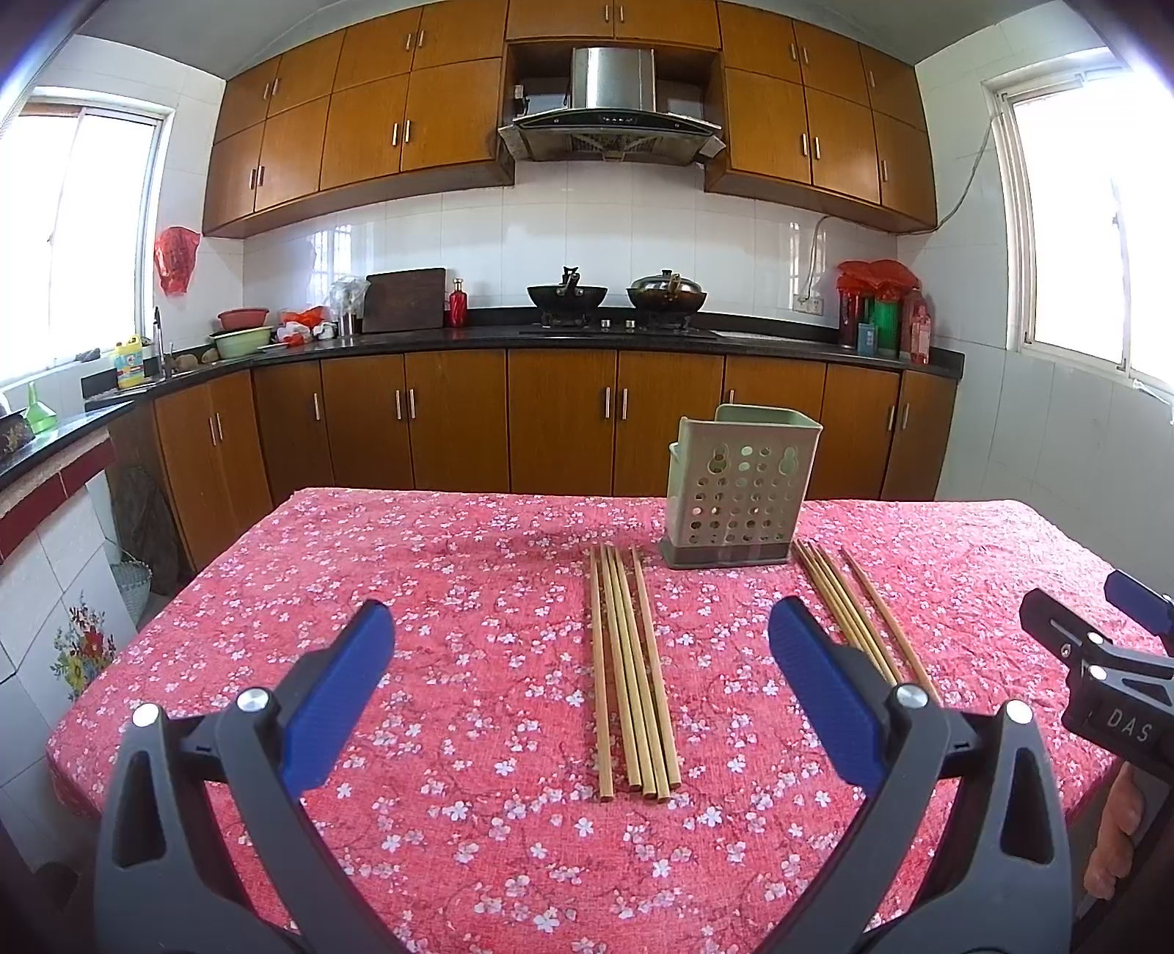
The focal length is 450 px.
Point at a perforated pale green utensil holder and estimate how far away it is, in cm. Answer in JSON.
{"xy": [739, 472], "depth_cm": 38.6}
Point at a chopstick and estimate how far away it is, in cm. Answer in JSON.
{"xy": [596, 630], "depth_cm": 32.9}
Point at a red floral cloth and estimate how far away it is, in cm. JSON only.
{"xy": [458, 806], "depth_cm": 18.5}
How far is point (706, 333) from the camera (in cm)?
171.1
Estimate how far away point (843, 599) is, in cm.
35.6
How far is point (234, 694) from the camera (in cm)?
22.0
